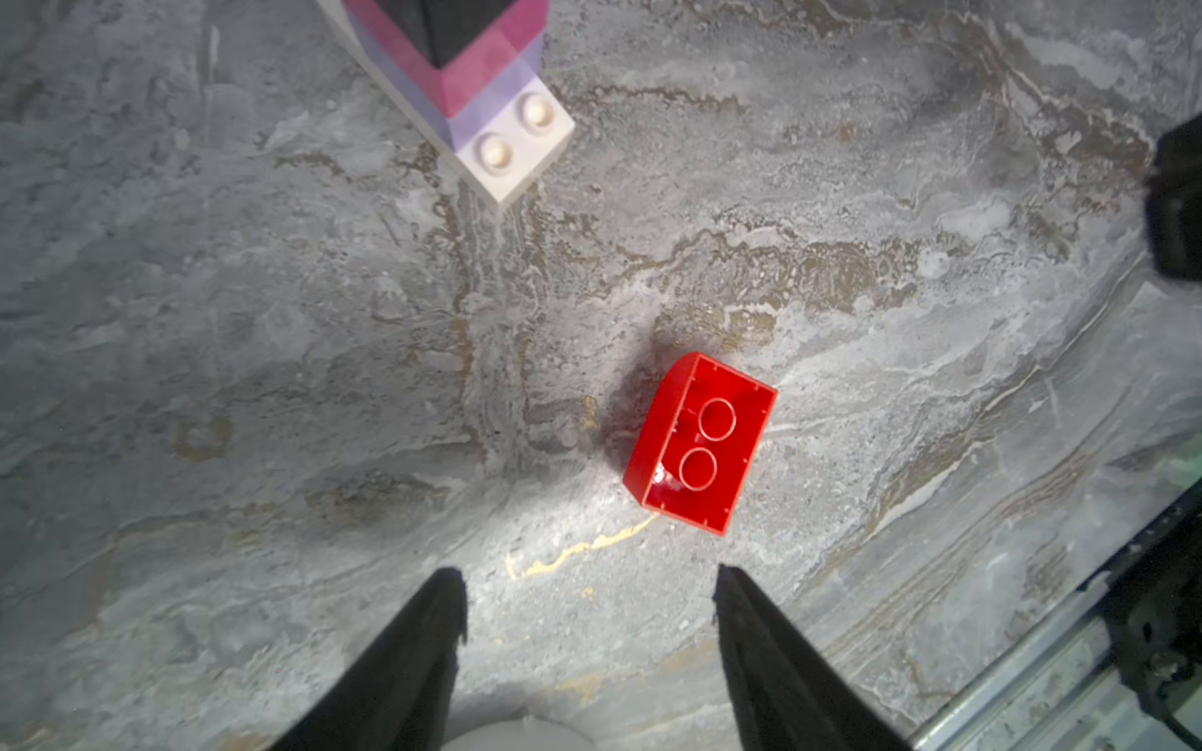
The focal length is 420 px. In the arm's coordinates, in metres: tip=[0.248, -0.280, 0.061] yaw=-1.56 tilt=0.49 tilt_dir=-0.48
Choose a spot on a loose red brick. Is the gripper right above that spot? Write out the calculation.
Loose red brick: at (700, 443)
Spot straight below the gripper: (555, 505)
Error right in the picture: about 0.043 m
Error up in the picture: about 0.022 m
Picture right, in the arm's axes = (cos(yaw), sin(yaw)) = (cos(-1.56), sin(-1.56)) = (0.011, -1.000)
Picture up, in the arm's axes = (-sin(yaw), cos(yaw)) = (1.000, 0.011)
Move = error right * picture right + error up * picture up = 0.043 * (0.011, -1.000) + 0.022 * (1.000, 0.011) = (0.022, -0.043) m
Target = tip + move = (0.248, -0.280) + (0.022, -0.043) = (0.270, -0.323) m
Length of the move = sqrt(0.022^2 + (-0.043)^2) = 0.048 m
Lined up (within 0.02 m)? 0.048 >= 0.02, so no
